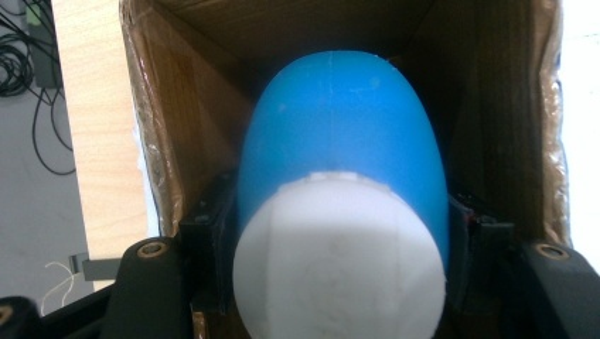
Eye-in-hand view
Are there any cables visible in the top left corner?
Yes, dark ones
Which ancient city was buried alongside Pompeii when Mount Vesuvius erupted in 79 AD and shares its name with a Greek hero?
Herculaneum, named after Hercules, was buried in the same eruption.
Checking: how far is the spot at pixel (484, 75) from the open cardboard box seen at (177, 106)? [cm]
Approximately 9.3 centimeters.
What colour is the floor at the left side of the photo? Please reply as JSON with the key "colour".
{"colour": "grey"}
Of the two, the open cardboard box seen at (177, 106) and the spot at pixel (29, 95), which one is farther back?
The spot at pixel (29, 95).
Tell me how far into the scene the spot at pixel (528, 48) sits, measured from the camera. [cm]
Approximately 6.8 centimeters.
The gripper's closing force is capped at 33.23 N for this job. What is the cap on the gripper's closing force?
The closing force is capped at 33.23 N.
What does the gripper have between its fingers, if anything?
A bottle-like object with a round end
